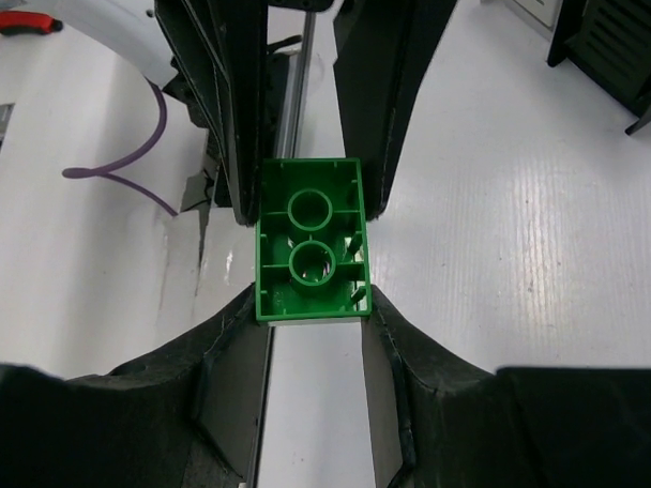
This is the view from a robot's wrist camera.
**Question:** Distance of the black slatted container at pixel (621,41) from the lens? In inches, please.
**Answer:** approx. 12.9 inches

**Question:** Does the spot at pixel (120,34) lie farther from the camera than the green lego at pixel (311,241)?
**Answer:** yes

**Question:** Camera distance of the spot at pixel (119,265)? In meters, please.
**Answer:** approx. 0.535 meters

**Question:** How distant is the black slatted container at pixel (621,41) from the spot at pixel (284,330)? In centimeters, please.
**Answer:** approx. 38.7 centimeters

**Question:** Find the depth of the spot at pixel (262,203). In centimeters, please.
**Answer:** approx. 12.7 centimeters

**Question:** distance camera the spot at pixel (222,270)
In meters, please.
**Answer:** approx. 0.470 meters

